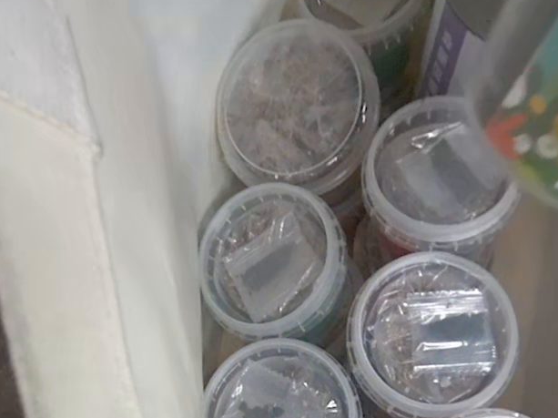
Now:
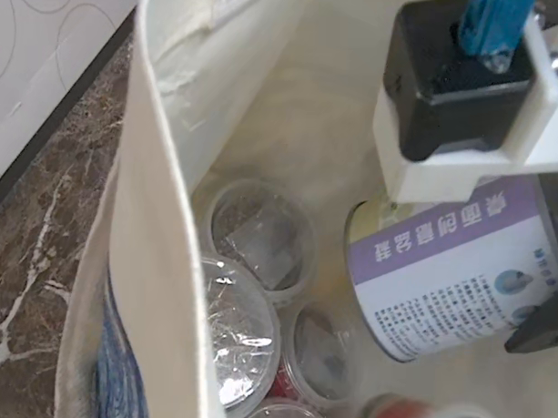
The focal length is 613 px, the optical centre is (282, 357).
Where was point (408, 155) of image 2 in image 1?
moved
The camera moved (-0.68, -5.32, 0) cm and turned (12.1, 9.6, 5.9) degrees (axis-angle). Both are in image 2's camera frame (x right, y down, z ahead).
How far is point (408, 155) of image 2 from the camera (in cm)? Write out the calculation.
Same point in image 1: it moved, so can't triangulate
Depth ~ 16.1 cm
